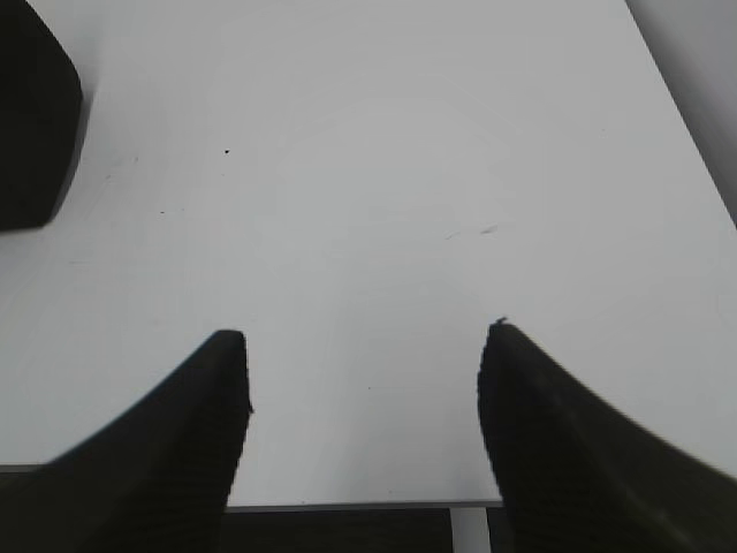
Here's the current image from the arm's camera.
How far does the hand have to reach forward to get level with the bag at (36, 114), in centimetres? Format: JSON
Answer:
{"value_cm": 31.5}
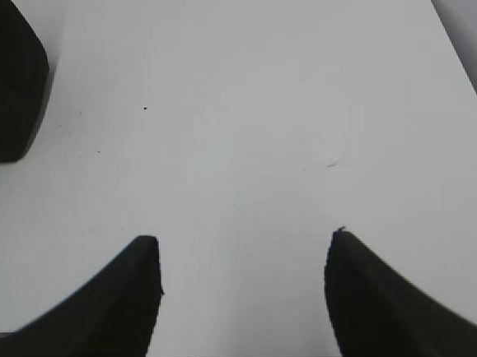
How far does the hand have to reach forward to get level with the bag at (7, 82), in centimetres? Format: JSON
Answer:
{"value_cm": 30.9}
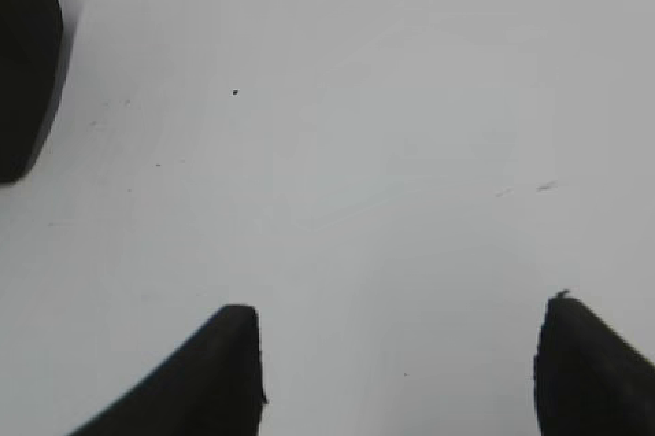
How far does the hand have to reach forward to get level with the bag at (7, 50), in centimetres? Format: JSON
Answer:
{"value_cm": 31.4}
